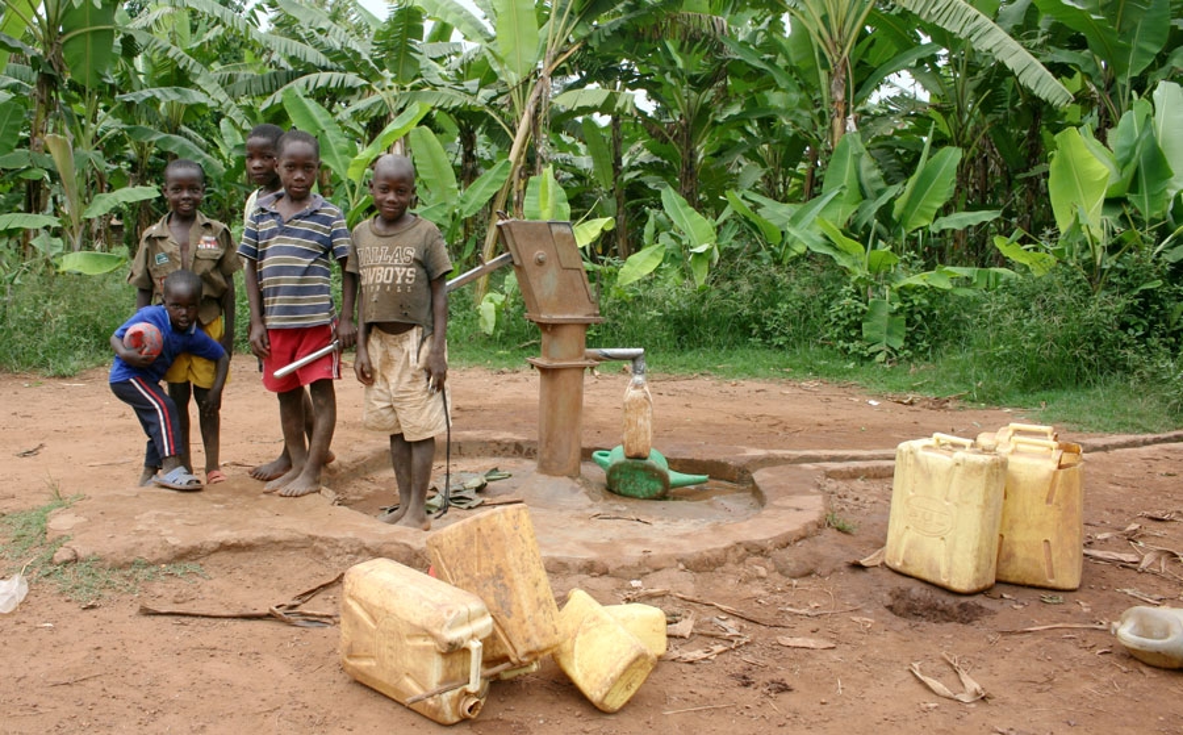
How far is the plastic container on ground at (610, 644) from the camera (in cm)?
238.7
